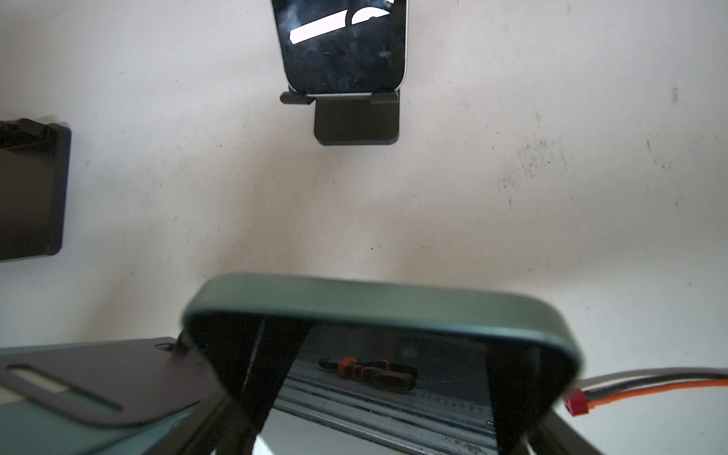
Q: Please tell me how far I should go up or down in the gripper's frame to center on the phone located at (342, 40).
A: Up 10.9 cm.
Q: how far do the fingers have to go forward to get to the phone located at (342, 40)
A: 10.8 cm.
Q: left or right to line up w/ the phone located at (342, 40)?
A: Left.
